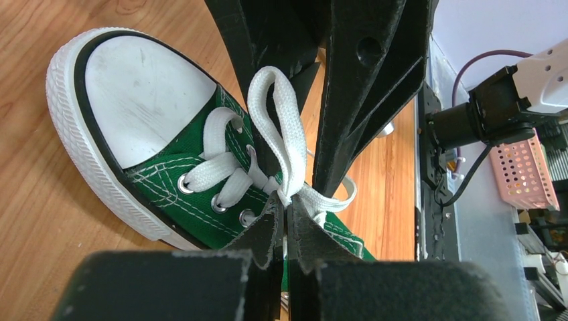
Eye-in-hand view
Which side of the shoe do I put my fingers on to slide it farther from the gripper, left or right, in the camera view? right
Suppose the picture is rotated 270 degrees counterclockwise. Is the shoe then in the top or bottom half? top
